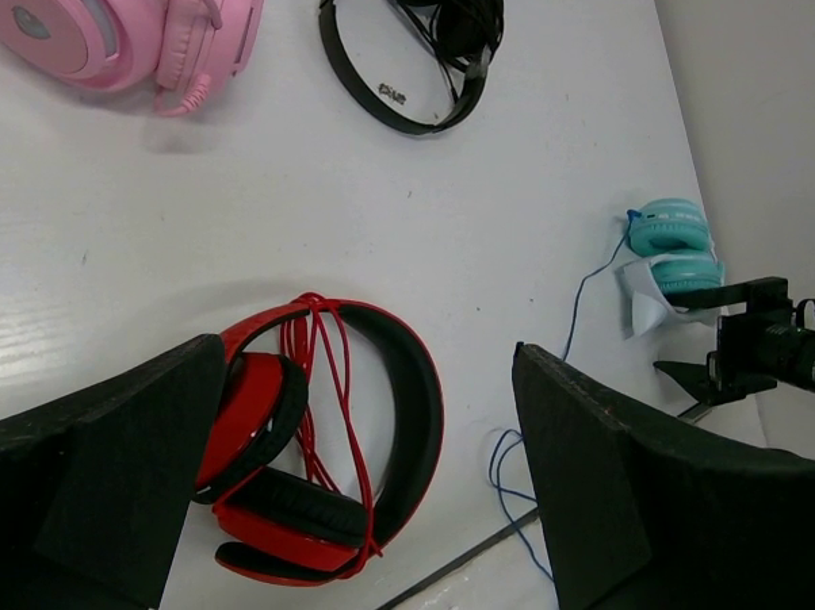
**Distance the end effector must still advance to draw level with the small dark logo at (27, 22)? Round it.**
17 cm

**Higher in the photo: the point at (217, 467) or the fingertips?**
the fingertips

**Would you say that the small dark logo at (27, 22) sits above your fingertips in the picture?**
yes

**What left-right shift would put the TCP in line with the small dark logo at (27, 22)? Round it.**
17 cm left

